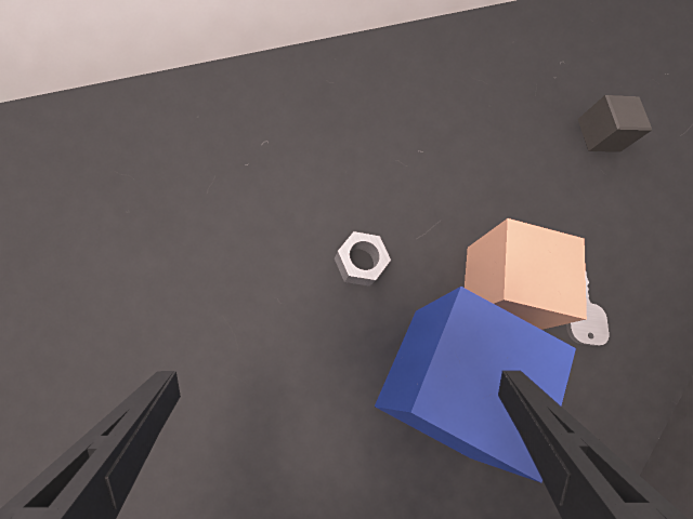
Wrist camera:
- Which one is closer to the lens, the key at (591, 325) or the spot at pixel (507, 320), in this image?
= spot at pixel (507, 320)
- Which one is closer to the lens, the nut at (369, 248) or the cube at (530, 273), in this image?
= cube
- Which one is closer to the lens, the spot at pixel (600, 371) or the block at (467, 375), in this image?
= block at (467, 375)
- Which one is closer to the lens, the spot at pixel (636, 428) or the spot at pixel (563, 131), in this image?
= spot at pixel (636, 428)
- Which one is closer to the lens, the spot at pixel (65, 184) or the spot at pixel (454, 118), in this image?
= spot at pixel (65, 184)
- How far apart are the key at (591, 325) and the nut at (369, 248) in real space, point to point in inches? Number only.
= 5.6
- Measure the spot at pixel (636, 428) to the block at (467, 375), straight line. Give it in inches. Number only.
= 5.7
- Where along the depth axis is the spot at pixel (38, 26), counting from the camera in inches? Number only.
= 10.9
